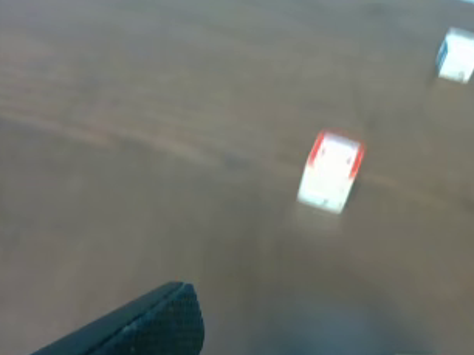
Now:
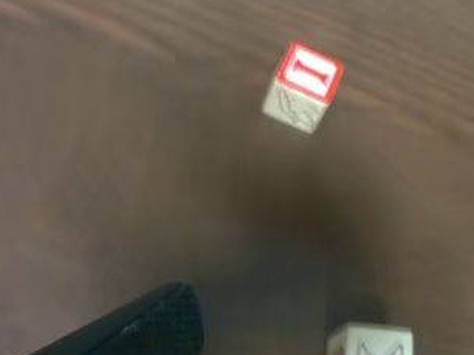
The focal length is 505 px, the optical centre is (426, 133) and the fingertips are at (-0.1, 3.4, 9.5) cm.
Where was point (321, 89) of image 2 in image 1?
[345, 170]
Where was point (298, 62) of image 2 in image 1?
[324, 150]
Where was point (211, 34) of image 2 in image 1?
[250, 142]
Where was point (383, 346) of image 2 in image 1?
out of view
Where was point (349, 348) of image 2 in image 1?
out of view
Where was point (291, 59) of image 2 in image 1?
[318, 149]
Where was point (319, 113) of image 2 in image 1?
[345, 194]
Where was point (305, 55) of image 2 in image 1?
[330, 143]
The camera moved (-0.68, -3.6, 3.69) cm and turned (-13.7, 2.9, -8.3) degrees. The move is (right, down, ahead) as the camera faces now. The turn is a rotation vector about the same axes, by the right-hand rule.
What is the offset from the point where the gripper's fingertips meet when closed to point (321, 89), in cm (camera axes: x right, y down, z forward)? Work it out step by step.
Same point in image 1: (345, 170)
Lens distortion: small
Corrected for the turn = (345, 170) rotated by (13.7, -2.9, 8.3) degrees = (321, 34)
Shift in y = 34 - 89 = -55 px
Pixels from centre = 34 - 133 = -99 px
Depth = (focal length * move down - pixels from centre * move ahead) / shift = (505 * (-3.6) - (-99) * 3.69) / (-55) = (-1818 - (-365.31)) / (-55) = -1452.69 / (-55) = 26.4 cm
Right of the camera = (x - centre x) * depth / focal length = (321 - 426) * 26.4 / 505 = -5.5 cm
Down from the camera = (y - centre y) * depth / focal length = (89 - 133) * 26.4 / 505 = -2.3 cm
Offset = (right, down, depth) - fingertips = (-5.5, -2.3, 26.4) - (-0.1, 3.4, 9.5) = (-5.4, -5.7, 16.9) cm
Is that point where the fingertips would close? no
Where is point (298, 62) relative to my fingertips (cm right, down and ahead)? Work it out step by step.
Same point in image 1: (324, 150)
Lens distortion: small
Corrected for the turn = (324, 150) rotated by (13.7, -2.9, 8.3) degrees = (302, 10)
Shift in y = 10 - 62 = -52 px
Pixels from centre = 10 - 133 = -123 px
Depth = (focal length * move down - pixels from centre * move ahead) / shift = (505 * (-3.6) - (-123) * 3.69) / (-52) = (-1818 - (-453.87)) / (-52) = -1364.13 / (-52) = 26.2 cm
Right of the camera = (x - centre x) * depth / focal length = (298 - 426) * 26.2 / 505 = -6.6 cm
Down from the camera = (y - centre y) * depth / focal length = (62 - 133) * 26.2 / 505 = -3.7 cm
Offset = (right, down, depth) - fingertips = (-6.6, -3.7, 26.2) - (-0.1, 3.4, 9.5) = (-6.5, -7.1, 16.7) cm
Is that point where the fingertips would close? no
